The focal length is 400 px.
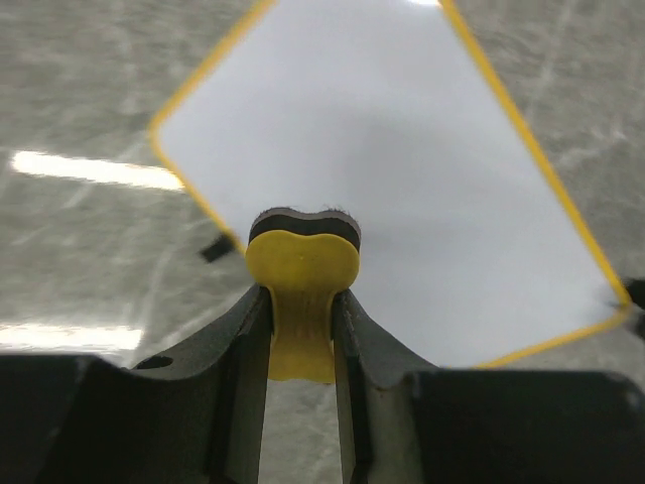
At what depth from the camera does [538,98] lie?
411 millimetres

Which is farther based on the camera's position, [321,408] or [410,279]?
[321,408]

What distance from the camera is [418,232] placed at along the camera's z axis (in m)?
0.267

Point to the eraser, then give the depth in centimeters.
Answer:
[302,272], 12.8 centimeters

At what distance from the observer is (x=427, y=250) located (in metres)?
0.271

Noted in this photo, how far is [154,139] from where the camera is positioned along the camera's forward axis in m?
0.287

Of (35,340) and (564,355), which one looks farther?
(564,355)

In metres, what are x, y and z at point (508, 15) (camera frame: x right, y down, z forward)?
(0.188, -0.229, 0.391)

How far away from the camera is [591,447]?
0.030m

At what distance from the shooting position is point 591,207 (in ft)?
1.459

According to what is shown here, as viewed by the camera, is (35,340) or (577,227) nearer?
(577,227)

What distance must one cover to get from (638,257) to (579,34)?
0.270 metres

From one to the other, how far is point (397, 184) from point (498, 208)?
6.4 cm

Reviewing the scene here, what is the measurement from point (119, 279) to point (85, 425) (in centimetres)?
30.8

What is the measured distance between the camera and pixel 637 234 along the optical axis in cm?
47.0

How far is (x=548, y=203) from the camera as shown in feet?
0.779

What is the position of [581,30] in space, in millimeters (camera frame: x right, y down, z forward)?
(279, -229, 419)

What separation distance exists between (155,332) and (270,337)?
8.88 inches
